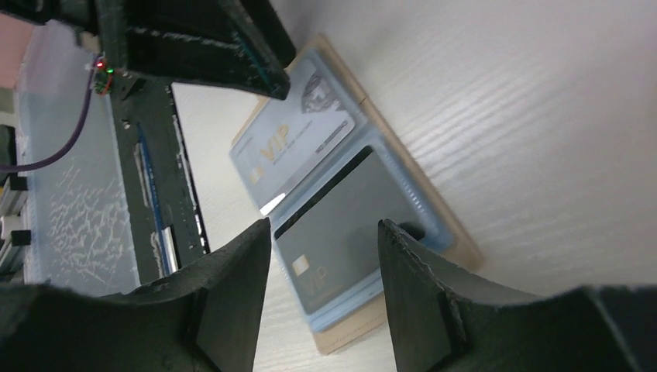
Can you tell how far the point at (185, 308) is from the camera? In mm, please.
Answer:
Roughly 60 mm.
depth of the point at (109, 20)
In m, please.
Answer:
Roughly 0.137 m.
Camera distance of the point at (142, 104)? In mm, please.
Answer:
Roughly 342 mm.
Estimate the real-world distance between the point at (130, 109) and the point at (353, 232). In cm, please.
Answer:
Roughly 30.5 cm.
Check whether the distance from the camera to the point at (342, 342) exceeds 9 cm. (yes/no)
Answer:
Yes.
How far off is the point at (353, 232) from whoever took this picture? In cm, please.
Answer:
Roughly 17.8 cm.
